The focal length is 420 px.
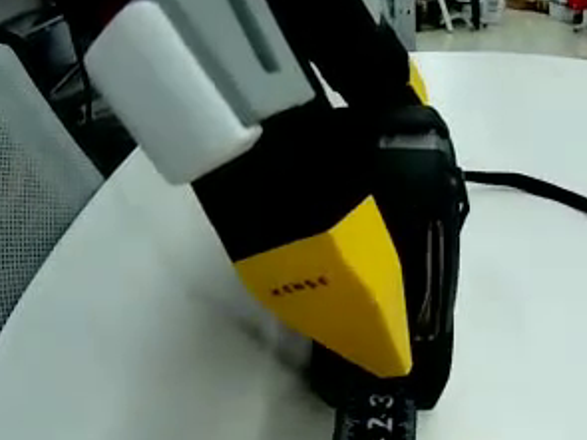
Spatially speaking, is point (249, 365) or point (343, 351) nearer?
point (343, 351)

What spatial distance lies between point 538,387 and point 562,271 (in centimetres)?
6.7

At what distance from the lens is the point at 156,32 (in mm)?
57

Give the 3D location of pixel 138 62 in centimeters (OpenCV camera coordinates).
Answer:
(-2.5, -2.4, 5.9)

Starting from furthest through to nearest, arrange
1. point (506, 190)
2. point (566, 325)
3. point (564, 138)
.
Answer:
point (564, 138) > point (506, 190) > point (566, 325)

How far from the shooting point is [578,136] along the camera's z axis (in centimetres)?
26.6

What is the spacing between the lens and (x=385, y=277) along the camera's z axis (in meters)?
0.087

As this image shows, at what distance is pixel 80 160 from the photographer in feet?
1.063

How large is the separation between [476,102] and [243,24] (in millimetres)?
325

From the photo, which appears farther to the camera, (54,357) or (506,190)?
(506,190)

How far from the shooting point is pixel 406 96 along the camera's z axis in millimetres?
152

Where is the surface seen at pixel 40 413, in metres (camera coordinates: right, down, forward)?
(-0.122, 0.083, 0.155)

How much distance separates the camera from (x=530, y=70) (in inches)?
15.81

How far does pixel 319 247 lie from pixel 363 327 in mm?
23

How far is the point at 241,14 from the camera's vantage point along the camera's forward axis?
67 mm

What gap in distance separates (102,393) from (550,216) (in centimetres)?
24.0

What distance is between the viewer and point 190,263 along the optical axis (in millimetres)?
220

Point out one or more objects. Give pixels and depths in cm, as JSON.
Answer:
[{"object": "blade", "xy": [379, 433], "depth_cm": 10.5}, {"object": "case", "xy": [422, 239], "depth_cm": 10.7}]
